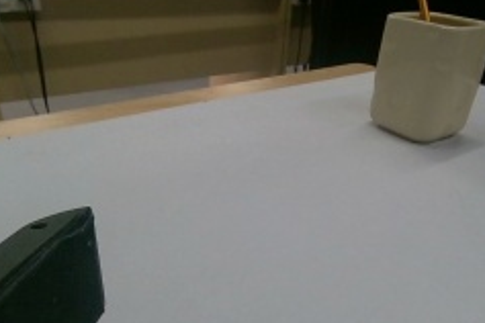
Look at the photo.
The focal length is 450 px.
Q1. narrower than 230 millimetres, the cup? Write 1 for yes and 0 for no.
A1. 1

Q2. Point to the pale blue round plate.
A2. I can't find the pale blue round plate in this picture.

